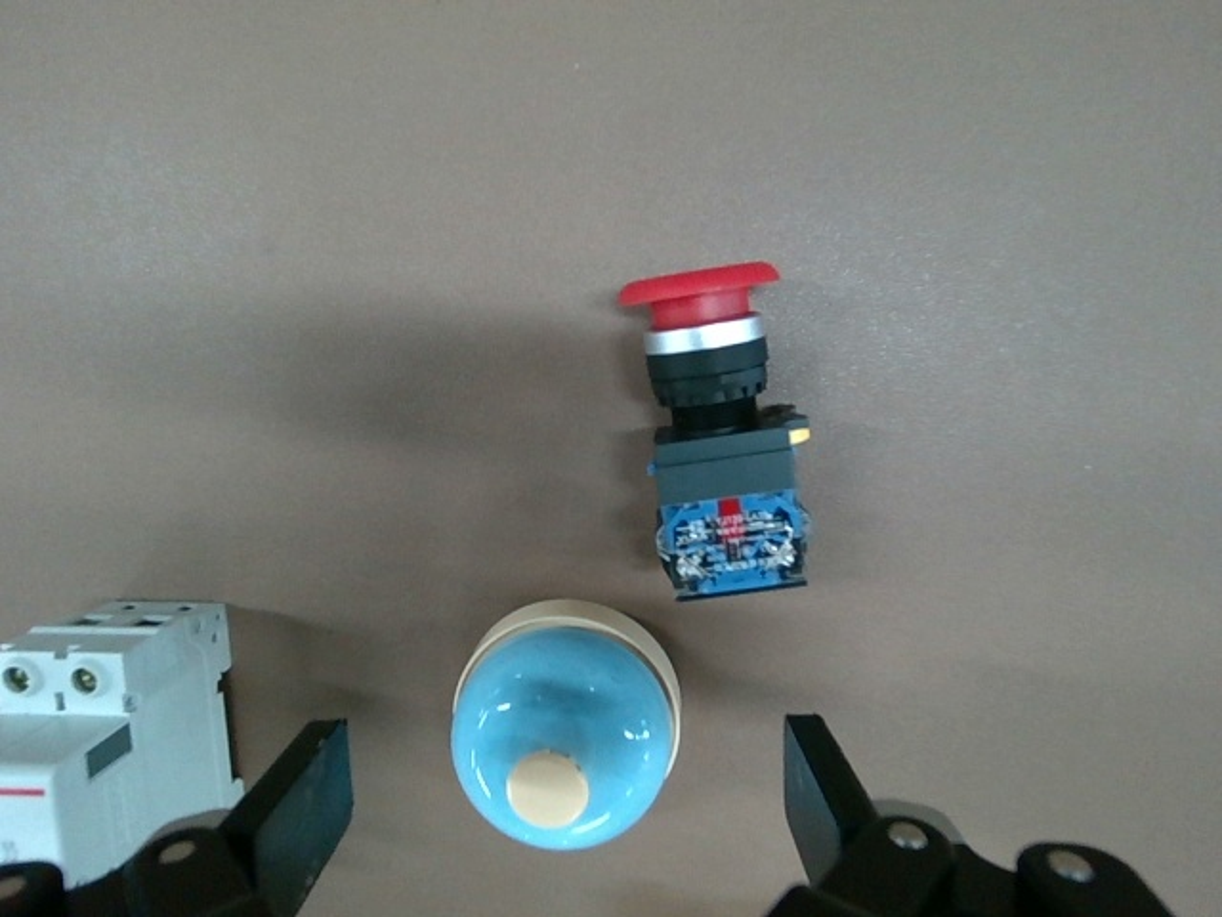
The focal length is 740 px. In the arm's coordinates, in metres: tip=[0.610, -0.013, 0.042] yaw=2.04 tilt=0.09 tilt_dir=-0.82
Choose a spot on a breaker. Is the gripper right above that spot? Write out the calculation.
Breaker: at (115, 709)
Spot straight below the gripper: (577, 694)
Error right in the picture ≈ -0.111 m
Error up in the picture ≈ -0.001 m
Picture right, in the arm's axes = (cos(yaw), sin(yaw)) = (cos(2.04), sin(2.04)) = (-0.452, 0.892)
Picture up, in the arm's axes = (-sin(yaw), cos(yaw)) = (-0.892, -0.452)
Move = error right · picture right + error up · picture up = -0.111 · (-0.452, 0.892) + (-0.001) · (-0.892, -0.452) = (0.051, -0.099) m
Target = tip + move = (0.610, -0.013) + (0.051, -0.099) = (0.661, -0.112) m
Distance to move = √(0.051² + (-0.099)²) = 0.111 m
Lined up (within 0.02 m)? 0.111 ≥ 0.02, so no
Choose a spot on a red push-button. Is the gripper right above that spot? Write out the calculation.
Red push-button: at (713, 442)
Spot straight below the gripper: (577, 694)
Error right in the picture ≈ 0.033 m
Error up in the picture ≈ 0.062 m
Picture right, in the arm's axes = (cos(yaw), sin(yaw)) = (cos(2.04), sin(2.04)) = (-0.452, 0.892)
Picture up, in the arm's axes = (-sin(yaw), cos(yaw)) = (-0.892, -0.452)
Move = error right · picture right + error up · picture up = 0.033 · (-0.452, 0.892) + 0.062 · (-0.892, -0.452) = (-0.070, 0.001) m
Target = tip + move = (0.610, -0.013) + (-0.070, 0.001) = (0.540, -0.012) m
Distance to move = √((-0.070)² + 0.001²) = 0.070 m
Lined up (within 0.02 m)? 0.070 ≥ 0.02, so no
